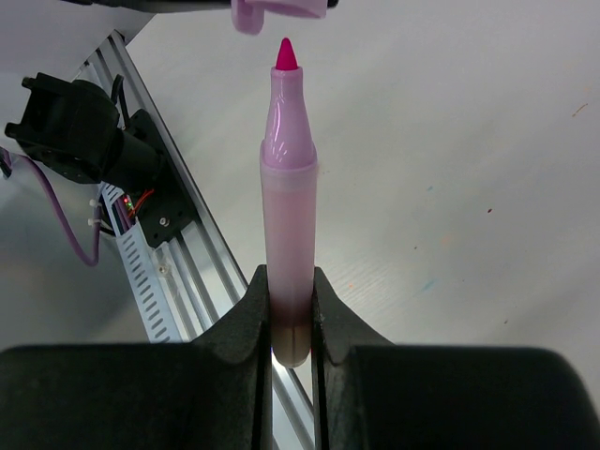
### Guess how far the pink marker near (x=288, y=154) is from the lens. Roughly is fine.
I'd say 8 centimetres.

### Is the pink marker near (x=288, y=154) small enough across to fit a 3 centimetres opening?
Yes.

